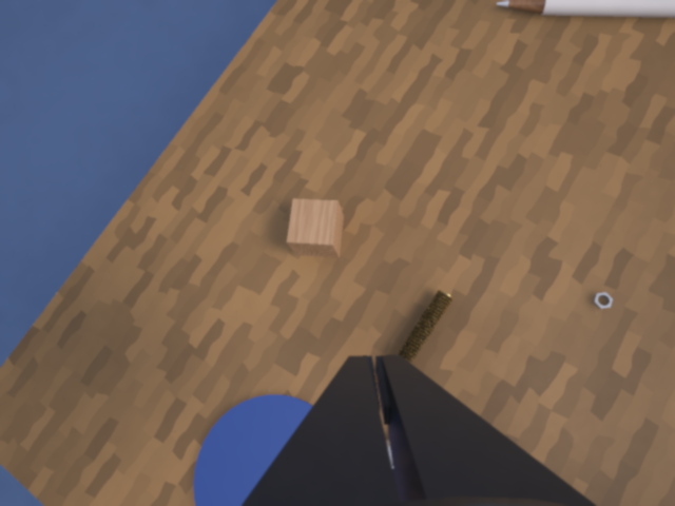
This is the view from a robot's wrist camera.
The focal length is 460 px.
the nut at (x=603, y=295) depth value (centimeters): 30
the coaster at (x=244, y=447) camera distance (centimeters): 30
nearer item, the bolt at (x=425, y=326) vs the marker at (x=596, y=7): bolt
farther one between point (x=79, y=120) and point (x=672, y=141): point (x=79, y=120)
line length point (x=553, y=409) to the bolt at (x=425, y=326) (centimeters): 9
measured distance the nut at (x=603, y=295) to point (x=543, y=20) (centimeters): 22
